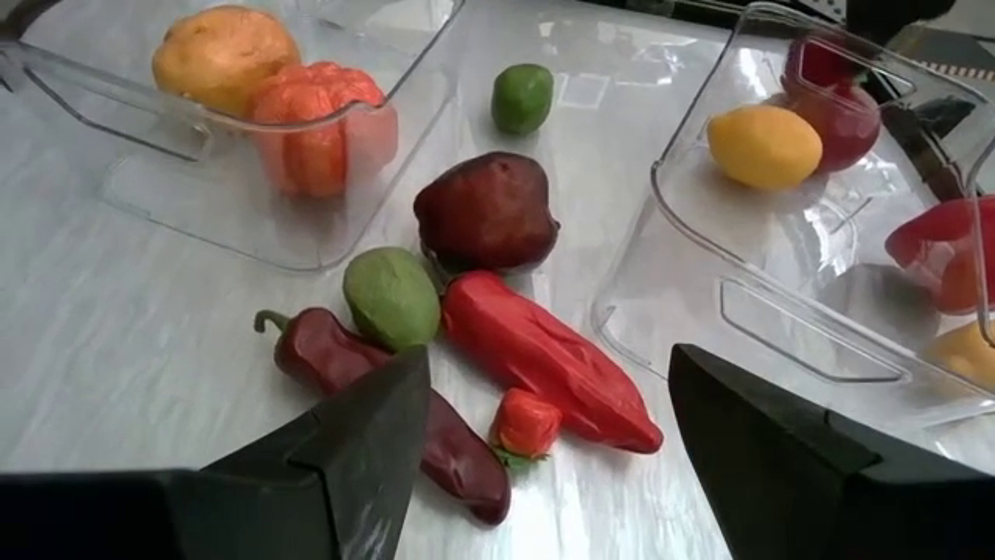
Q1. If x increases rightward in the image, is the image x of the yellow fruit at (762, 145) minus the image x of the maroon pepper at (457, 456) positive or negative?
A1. positive

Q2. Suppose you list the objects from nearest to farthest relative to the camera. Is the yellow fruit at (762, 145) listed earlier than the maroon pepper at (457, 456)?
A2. no

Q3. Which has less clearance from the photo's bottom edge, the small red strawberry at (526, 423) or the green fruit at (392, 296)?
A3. the small red strawberry

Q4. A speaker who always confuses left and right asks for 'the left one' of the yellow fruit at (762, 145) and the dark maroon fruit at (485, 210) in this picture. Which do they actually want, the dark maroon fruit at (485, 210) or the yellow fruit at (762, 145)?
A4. the yellow fruit

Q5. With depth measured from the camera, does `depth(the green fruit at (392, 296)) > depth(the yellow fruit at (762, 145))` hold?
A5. no

